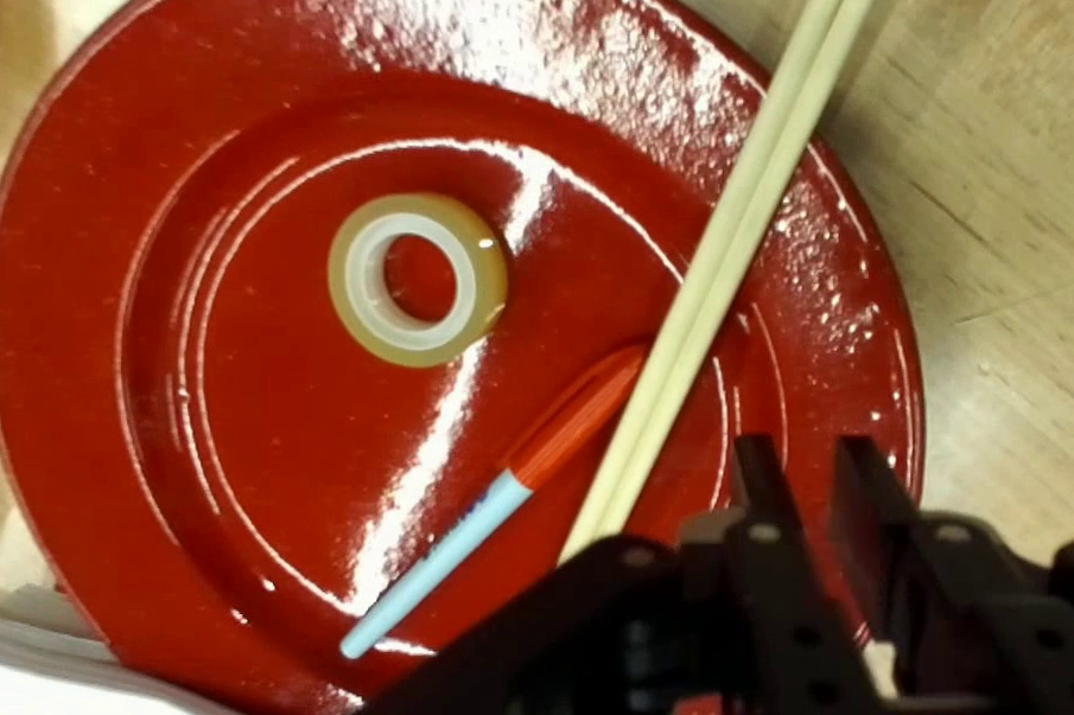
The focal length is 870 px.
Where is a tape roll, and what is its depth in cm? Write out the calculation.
Position in the image: (476, 261)
Edge pixels: (329, 288), (505, 272)
Size in pixels = √((505 − 329)² + (288 − 272)²) = 177 px
Actual size ≈ 4.7 cm
Depth = focal length × actual size ÷ size in pixels = 870 × 4.7 ÷ 177 = 23.1 cm
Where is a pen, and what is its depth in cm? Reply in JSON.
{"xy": [450, 557], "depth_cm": 25.8}
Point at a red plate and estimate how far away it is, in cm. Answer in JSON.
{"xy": [57, 330], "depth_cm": 24.3}
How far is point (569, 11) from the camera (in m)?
0.20
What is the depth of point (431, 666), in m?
0.10
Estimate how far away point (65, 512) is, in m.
0.26
